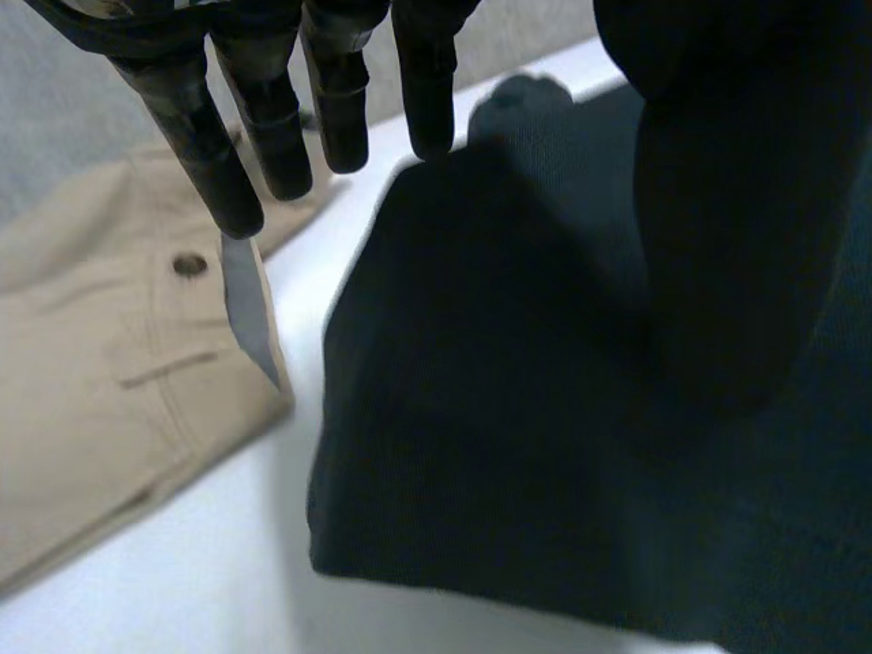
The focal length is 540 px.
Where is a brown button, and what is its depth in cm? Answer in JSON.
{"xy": [188, 265], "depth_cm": 30.4}
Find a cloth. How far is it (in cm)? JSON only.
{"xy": [143, 364], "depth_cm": 25.1}
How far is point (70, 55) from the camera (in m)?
0.515
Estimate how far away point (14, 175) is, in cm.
54.5
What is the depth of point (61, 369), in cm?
25.3
